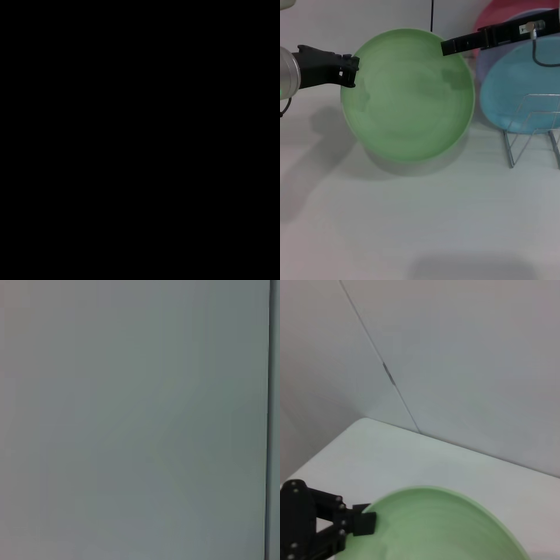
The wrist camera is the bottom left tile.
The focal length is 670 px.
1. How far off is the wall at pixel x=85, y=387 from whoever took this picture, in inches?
Its depth is about 13.8 in.
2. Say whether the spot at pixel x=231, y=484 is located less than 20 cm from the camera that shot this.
No
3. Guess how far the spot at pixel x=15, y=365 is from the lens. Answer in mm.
329 mm.
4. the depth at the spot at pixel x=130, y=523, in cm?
That's 40.3 cm.
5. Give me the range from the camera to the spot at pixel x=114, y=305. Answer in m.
The spot at pixel x=114, y=305 sits about 0.338 m away.
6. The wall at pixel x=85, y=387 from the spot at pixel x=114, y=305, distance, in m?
Roughly 0.045 m in a straight line.
